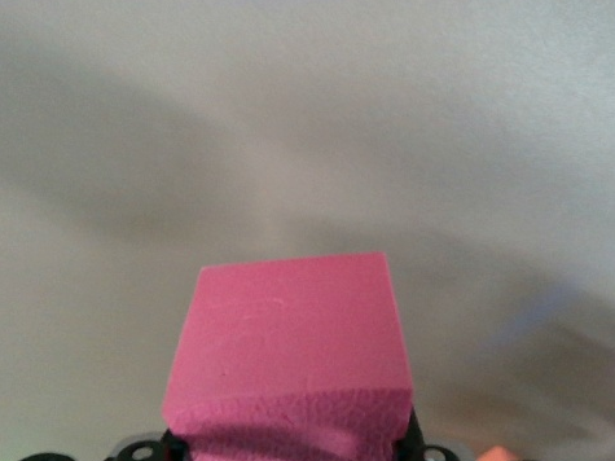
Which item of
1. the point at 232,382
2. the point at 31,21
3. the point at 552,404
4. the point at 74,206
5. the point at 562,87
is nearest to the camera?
the point at 232,382

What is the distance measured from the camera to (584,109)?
9.92 inches

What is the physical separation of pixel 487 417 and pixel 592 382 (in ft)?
0.258

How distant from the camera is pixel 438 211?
27.7 centimetres

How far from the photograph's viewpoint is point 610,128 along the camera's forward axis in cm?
25.7

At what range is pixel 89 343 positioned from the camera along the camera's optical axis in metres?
0.311

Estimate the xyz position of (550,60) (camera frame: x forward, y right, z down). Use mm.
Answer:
(240, 119, -84)

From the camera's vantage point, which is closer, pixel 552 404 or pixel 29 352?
pixel 29 352

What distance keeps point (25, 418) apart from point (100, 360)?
0.248ft

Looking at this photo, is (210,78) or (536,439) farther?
(536,439)

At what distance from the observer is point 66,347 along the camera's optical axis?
311mm

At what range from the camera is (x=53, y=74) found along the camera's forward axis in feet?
0.776

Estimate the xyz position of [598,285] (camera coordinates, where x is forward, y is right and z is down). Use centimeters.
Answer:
(30.6, 18.4, 3.5)

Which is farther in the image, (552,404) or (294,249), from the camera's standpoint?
(552,404)

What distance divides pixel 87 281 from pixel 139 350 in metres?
0.056

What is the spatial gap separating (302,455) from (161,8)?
0.635 feet

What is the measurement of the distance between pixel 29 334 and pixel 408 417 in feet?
0.869

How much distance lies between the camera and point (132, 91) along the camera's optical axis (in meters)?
0.241

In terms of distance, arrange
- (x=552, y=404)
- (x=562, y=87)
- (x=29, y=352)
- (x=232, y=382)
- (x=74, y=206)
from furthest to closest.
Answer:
1. (x=552, y=404)
2. (x=29, y=352)
3. (x=74, y=206)
4. (x=562, y=87)
5. (x=232, y=382)

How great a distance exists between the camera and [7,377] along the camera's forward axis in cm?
32.1

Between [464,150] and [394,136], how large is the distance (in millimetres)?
39

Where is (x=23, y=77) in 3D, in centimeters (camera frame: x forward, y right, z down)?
(23.7, -13.0, -7.1)

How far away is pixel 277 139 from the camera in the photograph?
255 millimetres
